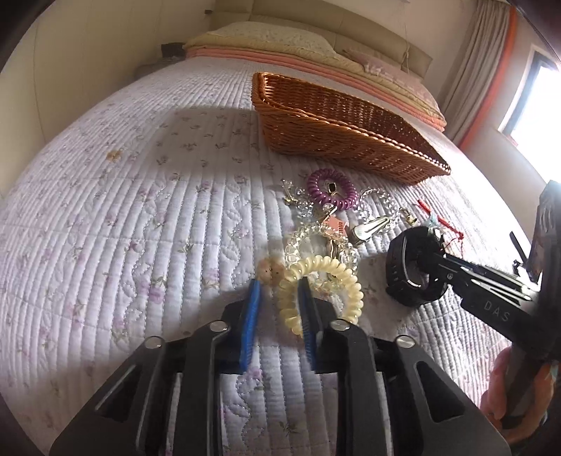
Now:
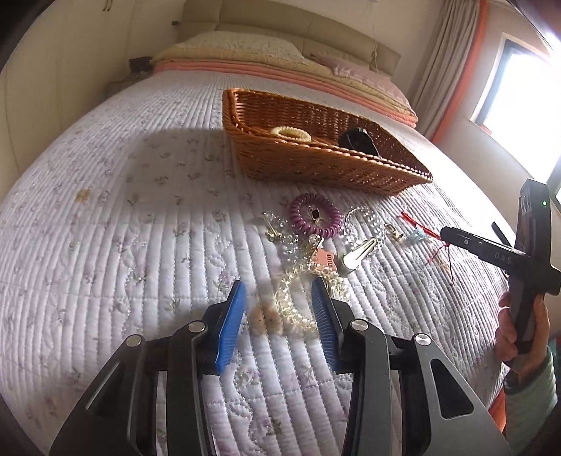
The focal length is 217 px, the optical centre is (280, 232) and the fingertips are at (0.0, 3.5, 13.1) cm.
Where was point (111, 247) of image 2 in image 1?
[135, 197]
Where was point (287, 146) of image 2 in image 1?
[308, 120]
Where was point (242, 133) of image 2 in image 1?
[268, 106]
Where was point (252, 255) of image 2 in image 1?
[267, 215]
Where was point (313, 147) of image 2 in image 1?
[333, 124]
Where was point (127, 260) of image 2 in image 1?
[149, 208]
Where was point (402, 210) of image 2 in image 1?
[419, 199]
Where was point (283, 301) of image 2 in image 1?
[292, 255]
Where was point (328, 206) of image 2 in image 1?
[345, 183]
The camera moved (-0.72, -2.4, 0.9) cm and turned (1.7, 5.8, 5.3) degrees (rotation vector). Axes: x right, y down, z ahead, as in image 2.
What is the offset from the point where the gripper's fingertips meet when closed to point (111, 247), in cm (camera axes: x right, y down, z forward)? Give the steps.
Match in image 1: (135, 197)
Lens distortion: too large to triangulate
Depth by eye ≈ 12.6 cm
Right of the camera ≈ -12.8 cm
Down from the camera ≈ 1.1 cm
Offset = (right, down, depth) - fingertips = (-12.8, 1.1, 12.6) - (0.0, 3.5, 13.1) = (-12.8, -2.4, -0.5) cm
Between the fingers? no
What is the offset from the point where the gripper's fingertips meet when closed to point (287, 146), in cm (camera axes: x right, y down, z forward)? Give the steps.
Match in image 1: (308, 120)
Lens distortion: too large to triangulate
Depth by eye ≈ 16.5 cm
Right of the camera ≈ 0.6 cm
Down from the camera ≈ -6.9 cm
Offset = (right, down, depth) - fingertips = (0.6, -6.9, 16.5) - (0.0, 3.5, 13.1) = (0.6, -10.4, 3.4) cm
Between the fingers? no
